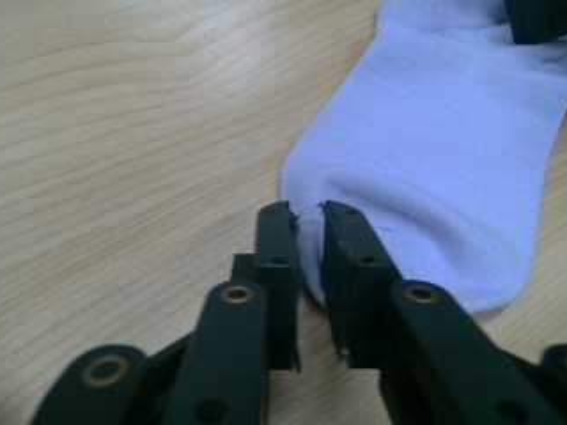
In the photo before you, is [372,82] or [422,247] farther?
[372,82]

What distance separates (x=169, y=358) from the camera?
63 millimetres

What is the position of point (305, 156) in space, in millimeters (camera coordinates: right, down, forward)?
(7, -17, 120)

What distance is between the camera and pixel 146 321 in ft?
0.317

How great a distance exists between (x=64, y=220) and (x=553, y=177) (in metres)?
0.165

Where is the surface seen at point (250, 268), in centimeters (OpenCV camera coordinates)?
(-0.7, 1.2, 8.1)

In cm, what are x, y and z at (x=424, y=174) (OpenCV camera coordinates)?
(4.2, -1.1, 11.6)

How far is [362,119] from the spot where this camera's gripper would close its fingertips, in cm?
4.8

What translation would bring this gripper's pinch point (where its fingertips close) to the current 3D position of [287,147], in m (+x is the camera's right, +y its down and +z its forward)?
(-0.004, -0.029, 0.020)

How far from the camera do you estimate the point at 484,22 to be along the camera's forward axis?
0.590ft

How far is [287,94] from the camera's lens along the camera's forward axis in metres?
0.147

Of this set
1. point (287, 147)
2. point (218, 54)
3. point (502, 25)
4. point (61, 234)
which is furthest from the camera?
point (502, 25)

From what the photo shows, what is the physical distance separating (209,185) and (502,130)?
104 mm

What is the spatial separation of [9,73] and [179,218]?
0.090 meters

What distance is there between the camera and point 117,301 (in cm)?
9.8

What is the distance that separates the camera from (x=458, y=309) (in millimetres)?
64

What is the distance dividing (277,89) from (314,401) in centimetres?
10.9

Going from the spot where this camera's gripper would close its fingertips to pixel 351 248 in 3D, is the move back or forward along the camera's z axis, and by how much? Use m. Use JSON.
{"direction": "back", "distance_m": 0.036}

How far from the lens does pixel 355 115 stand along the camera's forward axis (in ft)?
0.437

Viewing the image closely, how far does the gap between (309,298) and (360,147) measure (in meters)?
0.053

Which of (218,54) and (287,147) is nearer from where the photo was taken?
(287,147)

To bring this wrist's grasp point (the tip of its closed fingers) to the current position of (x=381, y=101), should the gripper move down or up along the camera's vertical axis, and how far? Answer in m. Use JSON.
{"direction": "up", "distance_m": 0.047}

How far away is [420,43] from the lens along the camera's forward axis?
0.165 metres

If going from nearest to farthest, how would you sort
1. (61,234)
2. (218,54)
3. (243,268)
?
(243,268) < (61,234) < (218,54)

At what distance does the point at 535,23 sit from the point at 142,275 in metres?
0.187

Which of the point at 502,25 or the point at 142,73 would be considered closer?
the point at 142,73

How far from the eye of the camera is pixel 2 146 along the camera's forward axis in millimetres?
118
